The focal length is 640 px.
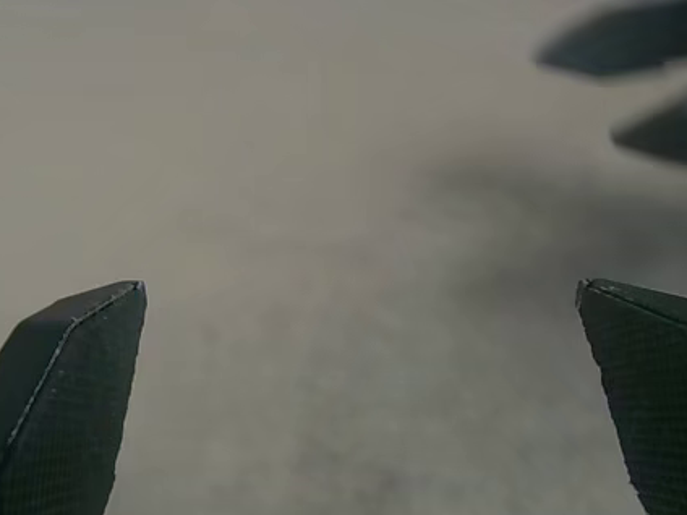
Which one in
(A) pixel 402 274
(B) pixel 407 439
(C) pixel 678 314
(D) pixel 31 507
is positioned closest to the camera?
(D) pixel 31 507

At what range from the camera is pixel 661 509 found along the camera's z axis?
8.5 cm

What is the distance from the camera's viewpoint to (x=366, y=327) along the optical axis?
23.9 cm

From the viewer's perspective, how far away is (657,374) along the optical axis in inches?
3.34

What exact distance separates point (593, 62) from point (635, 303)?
174 mm

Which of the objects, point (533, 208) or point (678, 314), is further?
point (533, 208)

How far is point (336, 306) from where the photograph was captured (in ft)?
0.80

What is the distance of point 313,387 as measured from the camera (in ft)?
0.71

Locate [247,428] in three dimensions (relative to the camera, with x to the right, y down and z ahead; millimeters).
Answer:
(-31, 54, 202)

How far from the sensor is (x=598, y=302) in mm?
99

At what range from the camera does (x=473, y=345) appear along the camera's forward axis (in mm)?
239

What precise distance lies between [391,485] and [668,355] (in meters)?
0.13

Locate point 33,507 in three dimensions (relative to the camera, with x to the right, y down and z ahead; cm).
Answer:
(-3.1, 2.5, 6.1)

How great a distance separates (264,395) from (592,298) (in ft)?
0.44

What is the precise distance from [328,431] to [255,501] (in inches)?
1.30

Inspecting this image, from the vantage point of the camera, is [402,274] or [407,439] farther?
[402,274]

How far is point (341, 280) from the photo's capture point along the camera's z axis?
255 mm

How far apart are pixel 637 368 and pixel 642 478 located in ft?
0.05

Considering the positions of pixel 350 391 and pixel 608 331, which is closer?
pixel 608 331

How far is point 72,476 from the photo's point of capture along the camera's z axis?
7.0 centimetres

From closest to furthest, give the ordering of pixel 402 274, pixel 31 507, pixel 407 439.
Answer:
pixel 31 507, pixel 407 439, pixel 402 274

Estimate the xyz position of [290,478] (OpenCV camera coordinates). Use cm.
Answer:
(-1.6, 6.6, 19.2)

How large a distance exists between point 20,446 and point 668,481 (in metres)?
0.08
